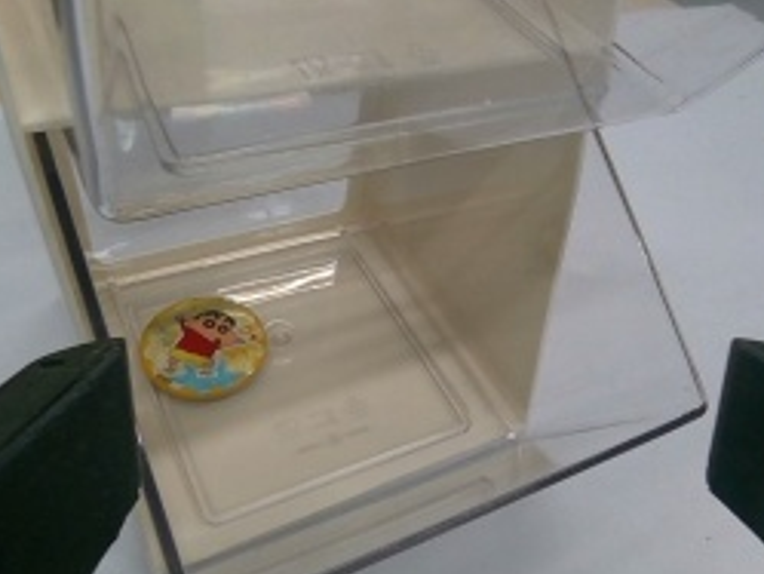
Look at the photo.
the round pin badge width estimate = 44 millimeters
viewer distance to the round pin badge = 241 millimeters
